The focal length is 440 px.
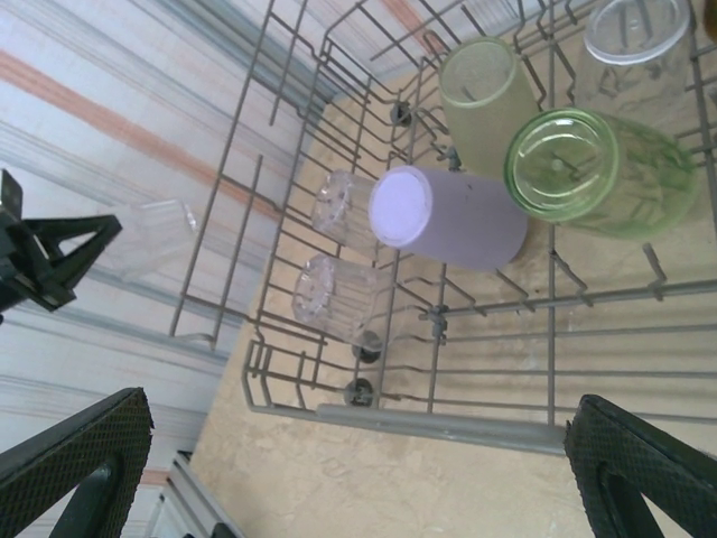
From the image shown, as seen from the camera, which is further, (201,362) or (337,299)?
(201,362)

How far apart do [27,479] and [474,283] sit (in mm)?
417

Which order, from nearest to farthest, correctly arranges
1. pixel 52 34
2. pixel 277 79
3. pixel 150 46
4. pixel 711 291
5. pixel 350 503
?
pixel 711 291
pixel 350 503
pixel 52 34
pixel 150 46
pixel 277 79

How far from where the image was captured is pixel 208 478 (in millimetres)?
674

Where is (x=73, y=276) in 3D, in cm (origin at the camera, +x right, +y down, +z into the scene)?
(-27.5, 1.0, 42.7)

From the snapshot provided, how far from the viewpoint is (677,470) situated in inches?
2.60

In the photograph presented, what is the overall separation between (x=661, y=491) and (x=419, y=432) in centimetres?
20.9

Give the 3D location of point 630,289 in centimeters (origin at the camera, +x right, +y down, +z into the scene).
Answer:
(20.0, 1.7, 31.9)

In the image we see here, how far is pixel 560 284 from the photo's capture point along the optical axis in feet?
1.244

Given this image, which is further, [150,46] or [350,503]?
[150,46]

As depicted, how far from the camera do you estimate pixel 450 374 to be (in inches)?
16.85

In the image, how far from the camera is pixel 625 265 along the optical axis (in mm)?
347

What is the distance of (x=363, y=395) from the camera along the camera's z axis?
1.538 feet

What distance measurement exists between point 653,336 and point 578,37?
1.076ft

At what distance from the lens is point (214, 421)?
0.726m

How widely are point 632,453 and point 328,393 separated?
19.45 inches

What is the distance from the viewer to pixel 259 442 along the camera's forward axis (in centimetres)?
61.5

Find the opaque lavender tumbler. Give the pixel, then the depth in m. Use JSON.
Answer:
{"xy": [448, 219], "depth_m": 0.317}
